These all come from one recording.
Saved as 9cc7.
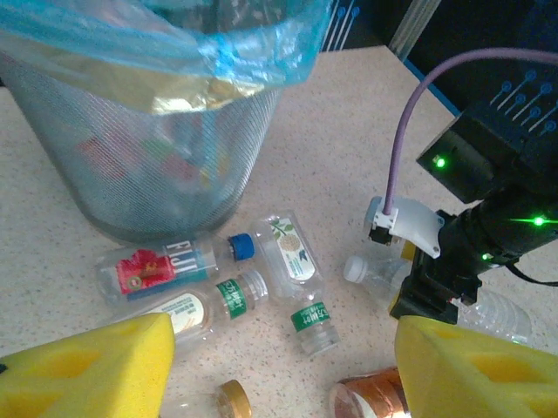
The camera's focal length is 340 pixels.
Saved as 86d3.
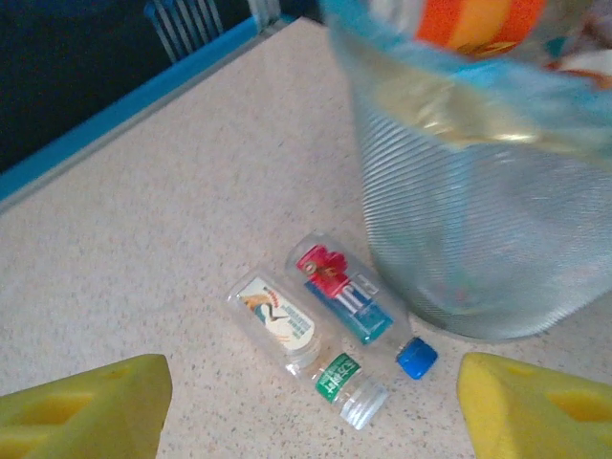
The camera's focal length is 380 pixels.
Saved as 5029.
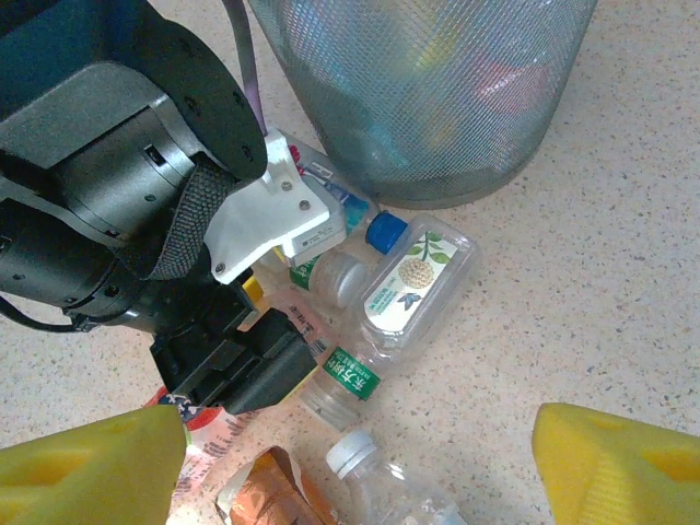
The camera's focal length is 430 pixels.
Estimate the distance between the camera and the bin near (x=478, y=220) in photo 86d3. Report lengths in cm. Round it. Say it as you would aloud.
Nineteen centimetres
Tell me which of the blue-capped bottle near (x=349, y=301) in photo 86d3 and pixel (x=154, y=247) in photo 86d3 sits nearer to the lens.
The blue-capped bottle near (x=349, y=301) in photo 86d3
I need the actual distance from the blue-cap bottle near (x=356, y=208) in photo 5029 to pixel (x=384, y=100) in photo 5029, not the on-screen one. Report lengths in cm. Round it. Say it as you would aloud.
Eleven centimetres
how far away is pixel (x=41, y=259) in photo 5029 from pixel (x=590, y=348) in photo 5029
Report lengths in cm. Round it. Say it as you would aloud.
Thirty-three centimetres
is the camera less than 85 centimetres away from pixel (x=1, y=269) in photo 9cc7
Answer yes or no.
Yes
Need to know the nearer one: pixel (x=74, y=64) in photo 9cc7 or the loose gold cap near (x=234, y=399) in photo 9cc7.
Pixel (x=74, y=64) in photo 9cc7
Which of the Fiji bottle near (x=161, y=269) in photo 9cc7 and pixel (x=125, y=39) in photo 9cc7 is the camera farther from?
The Fiji bottle near (x=161, y=269) in photo 9cc7
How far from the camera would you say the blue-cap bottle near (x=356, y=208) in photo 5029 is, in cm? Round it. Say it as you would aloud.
Thirty-six centimetres
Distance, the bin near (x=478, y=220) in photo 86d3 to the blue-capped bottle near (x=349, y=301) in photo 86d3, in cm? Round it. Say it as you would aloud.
Sixteen centimetres
